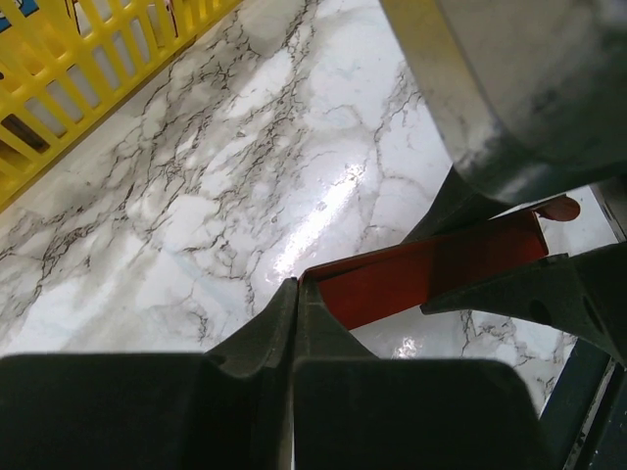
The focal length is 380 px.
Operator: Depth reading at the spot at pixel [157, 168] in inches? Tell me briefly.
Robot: 10 in or so.
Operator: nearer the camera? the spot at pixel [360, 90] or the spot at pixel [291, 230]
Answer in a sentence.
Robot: Pretty sure it's the spot at pixel [291, 230].
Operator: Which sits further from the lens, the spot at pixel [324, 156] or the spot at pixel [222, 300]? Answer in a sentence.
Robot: That's the spot at pixel [324, 156].
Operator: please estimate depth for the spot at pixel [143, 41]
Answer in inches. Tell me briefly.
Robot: Estimated at 10 in.
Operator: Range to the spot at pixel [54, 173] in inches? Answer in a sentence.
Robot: I'd estimate 10 in.
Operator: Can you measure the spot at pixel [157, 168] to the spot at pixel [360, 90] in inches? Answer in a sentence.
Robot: It's about 6 in.
